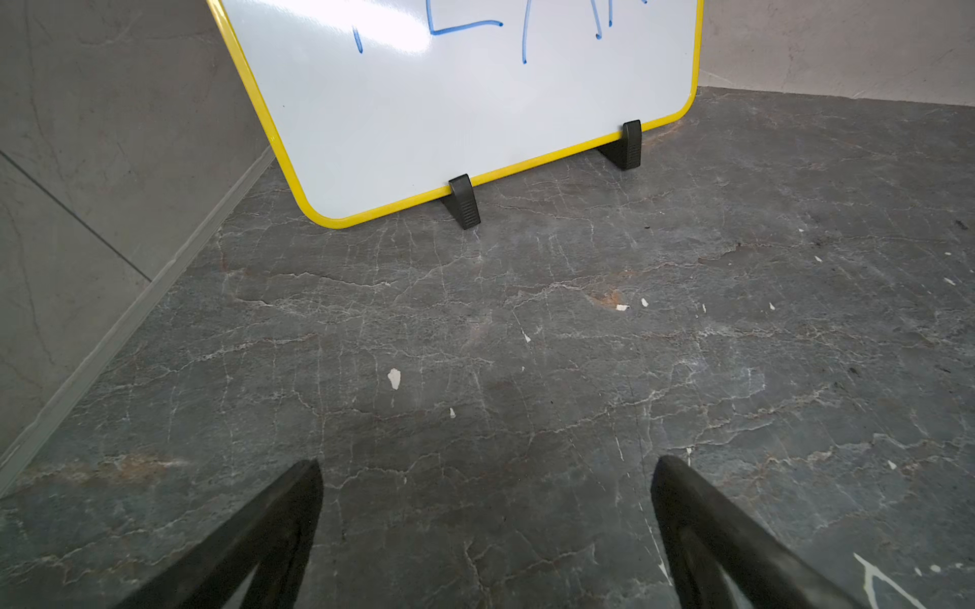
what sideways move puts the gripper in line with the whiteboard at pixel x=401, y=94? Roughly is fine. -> The TCP must translate sideways to align with the whiteboard, by 5 cm to the left.
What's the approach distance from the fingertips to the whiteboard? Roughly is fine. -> The axial distance from the jaws to the whiteboard is 16 cm.
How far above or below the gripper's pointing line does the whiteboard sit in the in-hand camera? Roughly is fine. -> In the gripper's frame, the whiteboard sits relative to its pointing line, up or down, at 9 cm up.
